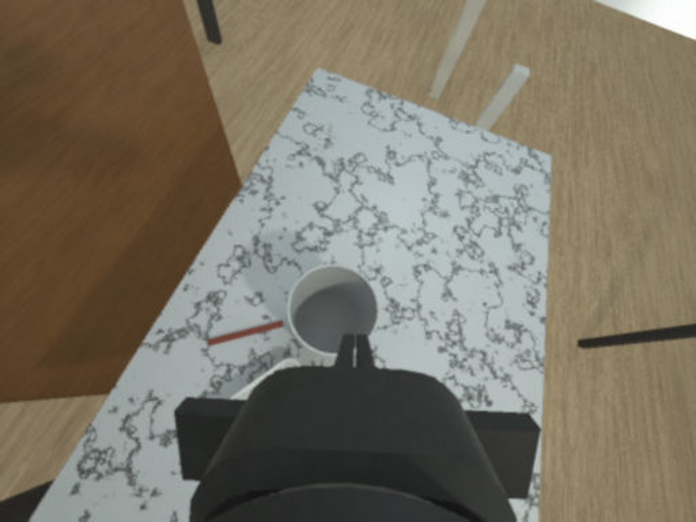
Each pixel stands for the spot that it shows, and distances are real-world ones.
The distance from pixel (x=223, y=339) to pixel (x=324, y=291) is 14 centimetres.
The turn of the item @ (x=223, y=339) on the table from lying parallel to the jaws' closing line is 19°.
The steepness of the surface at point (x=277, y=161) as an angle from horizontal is 0°.
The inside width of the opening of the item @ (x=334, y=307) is 9 centimetres.
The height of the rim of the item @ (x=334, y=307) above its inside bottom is 10 centimetres.
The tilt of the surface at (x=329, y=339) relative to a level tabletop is 0°.
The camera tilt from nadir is 24°.
